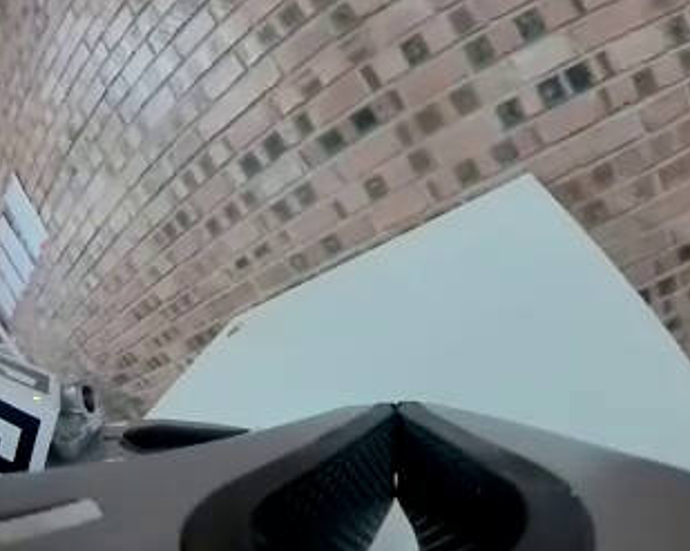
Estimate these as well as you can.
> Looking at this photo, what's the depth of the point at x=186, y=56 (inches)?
About 23.9 in from the camera.
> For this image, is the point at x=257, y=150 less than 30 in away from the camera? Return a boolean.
true
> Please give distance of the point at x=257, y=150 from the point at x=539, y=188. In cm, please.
It's about 53.4 cm.
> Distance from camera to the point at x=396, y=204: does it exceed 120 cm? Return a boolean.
false
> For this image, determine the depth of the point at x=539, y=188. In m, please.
Around 0.430 m.
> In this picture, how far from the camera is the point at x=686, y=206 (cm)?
Maybe 44.1 cm.
